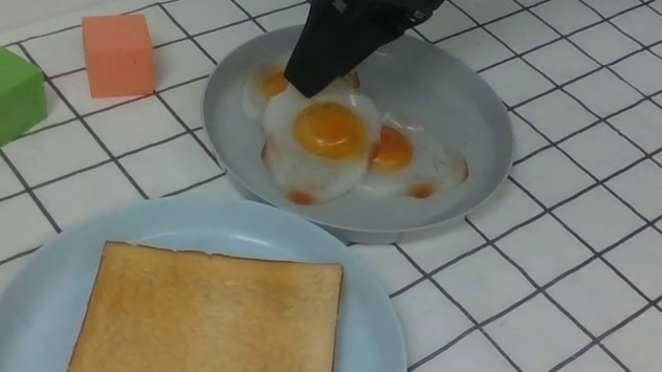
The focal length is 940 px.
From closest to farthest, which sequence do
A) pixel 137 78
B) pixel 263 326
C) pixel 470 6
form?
1. pixel 263 326
2. pixel 137 78
3. pixel 470 6

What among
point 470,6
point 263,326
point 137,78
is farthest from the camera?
point 470,6

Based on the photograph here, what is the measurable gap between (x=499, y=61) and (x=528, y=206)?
0.16 metres

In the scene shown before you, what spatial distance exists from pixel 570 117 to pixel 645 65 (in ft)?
0.36

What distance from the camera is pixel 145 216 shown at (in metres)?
0.50

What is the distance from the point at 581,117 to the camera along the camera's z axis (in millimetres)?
671

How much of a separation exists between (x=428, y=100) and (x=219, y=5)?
0.582 ft

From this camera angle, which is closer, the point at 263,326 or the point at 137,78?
the point at 263,326

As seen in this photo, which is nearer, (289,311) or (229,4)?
(289,311)

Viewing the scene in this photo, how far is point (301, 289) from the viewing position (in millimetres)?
477

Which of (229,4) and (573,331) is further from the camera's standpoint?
(229,4)

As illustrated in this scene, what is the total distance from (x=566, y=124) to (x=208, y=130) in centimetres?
25.9

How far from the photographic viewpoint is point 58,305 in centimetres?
47.0

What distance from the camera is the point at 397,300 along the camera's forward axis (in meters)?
0.52

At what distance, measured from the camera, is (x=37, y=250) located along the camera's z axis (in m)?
0.50

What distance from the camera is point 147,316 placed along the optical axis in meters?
0.45

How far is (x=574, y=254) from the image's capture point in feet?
1.85

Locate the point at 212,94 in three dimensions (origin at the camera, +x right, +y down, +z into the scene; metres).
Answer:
(-0.074, -0.057, 0.589)

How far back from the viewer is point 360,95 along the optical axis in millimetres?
581

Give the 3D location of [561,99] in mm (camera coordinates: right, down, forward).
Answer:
(169, -64, 685)

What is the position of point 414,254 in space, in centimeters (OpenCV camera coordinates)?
(4.8, 3.9, 54.3)

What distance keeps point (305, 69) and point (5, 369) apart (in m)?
0.22
